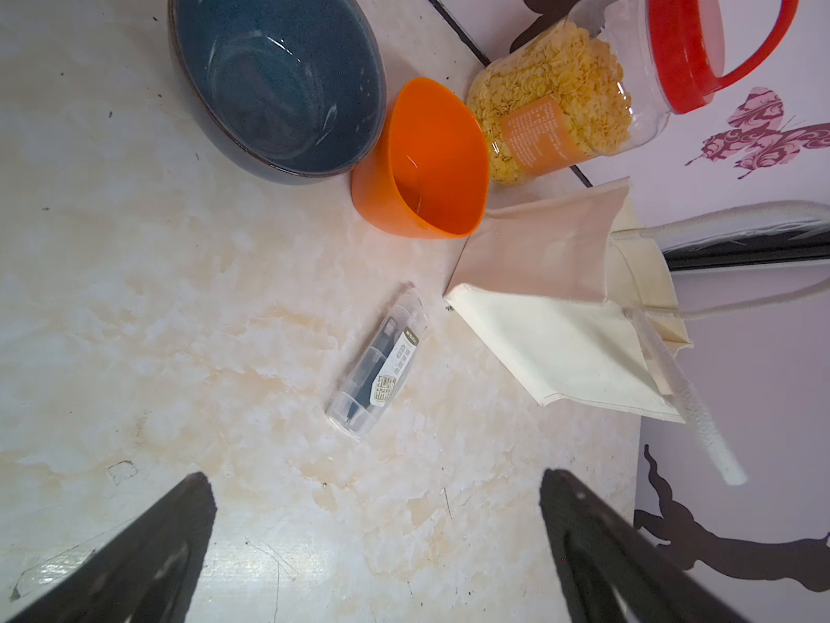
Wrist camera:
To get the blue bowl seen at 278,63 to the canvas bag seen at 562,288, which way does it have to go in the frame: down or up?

down

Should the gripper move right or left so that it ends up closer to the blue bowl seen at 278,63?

left

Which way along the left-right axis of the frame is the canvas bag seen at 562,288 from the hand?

right

